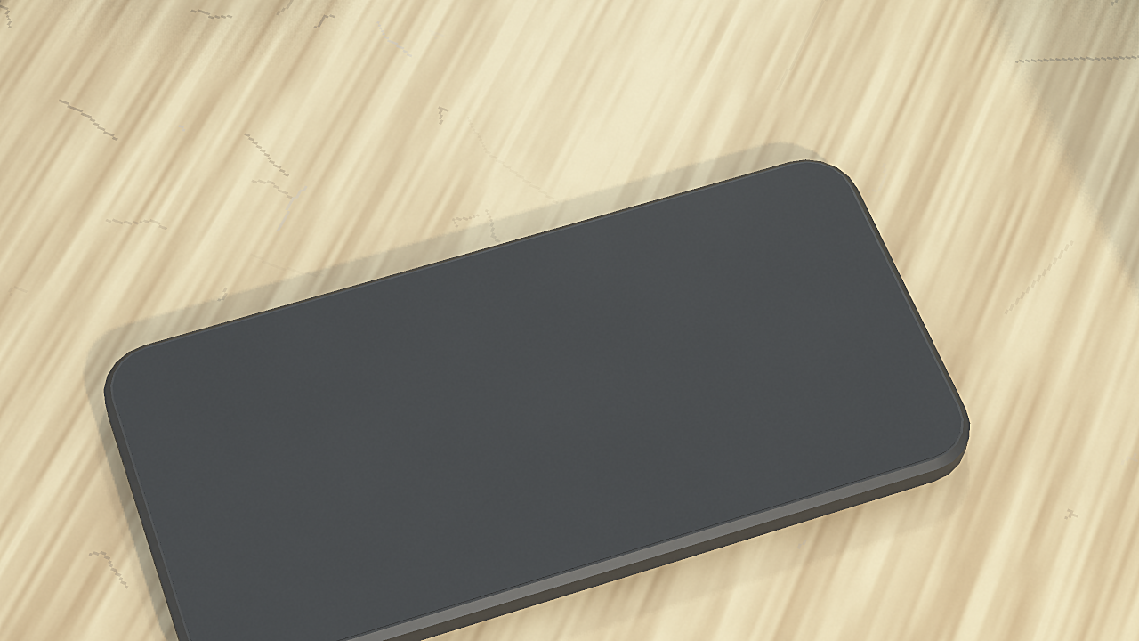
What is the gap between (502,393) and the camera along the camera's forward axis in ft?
1.93

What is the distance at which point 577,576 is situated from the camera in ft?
1.86

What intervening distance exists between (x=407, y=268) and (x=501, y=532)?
0.228 ft

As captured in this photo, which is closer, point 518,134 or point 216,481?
point 216,481

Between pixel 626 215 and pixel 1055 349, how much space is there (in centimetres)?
9.2

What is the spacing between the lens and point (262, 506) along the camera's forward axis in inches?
22.53

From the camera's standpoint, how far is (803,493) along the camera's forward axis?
0.58 metres

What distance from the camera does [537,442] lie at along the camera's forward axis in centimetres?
58.1

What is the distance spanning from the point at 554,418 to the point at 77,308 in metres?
0.10

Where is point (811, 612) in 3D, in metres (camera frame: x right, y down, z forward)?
(0.047, 0.056, 0.572)

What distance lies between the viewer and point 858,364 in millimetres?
592

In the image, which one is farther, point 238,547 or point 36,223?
point 36,223

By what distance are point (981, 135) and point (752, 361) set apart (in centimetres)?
8.1

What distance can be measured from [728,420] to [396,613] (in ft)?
0.25

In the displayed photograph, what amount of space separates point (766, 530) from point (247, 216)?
12.9 cm

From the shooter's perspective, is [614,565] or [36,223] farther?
[36,223]

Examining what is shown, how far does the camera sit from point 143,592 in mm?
571

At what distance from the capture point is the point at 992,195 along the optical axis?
0.62 metres

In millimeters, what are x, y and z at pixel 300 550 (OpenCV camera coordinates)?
(-52, 44, 567)

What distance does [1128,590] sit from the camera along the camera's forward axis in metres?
0.58

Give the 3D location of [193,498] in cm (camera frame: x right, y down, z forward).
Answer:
(-7.3, 3.4, 57.3)
